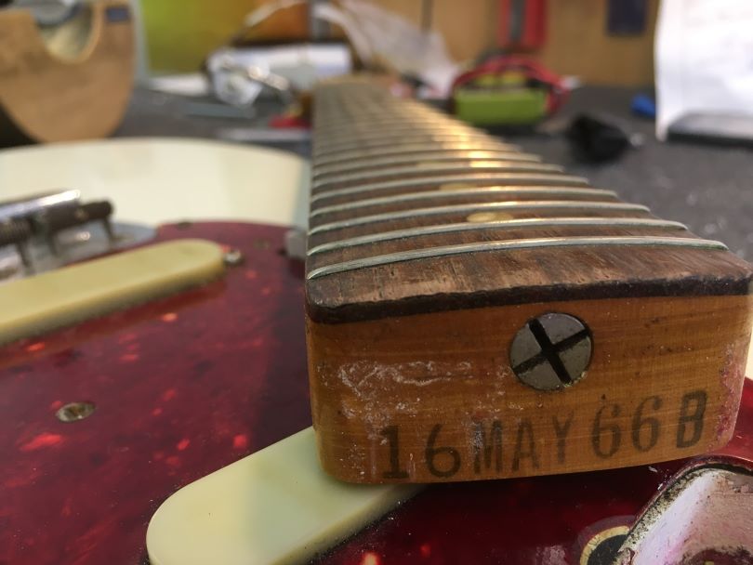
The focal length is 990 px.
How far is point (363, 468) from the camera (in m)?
0.123
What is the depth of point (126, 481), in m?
0.137
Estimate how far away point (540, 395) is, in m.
0.120
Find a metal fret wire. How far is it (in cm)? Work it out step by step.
Location: (514, 244)
Opposite edges: (306, 278), (722, 244)
Span in pixels = sqrt((722 - 306)^2 + (278 - 244)^2) = 417 px
Physical span: about 5.4 cm
Depth = focal length * physical span / span in pixels = 990 * 5.4 / 417 = 12.8 cm
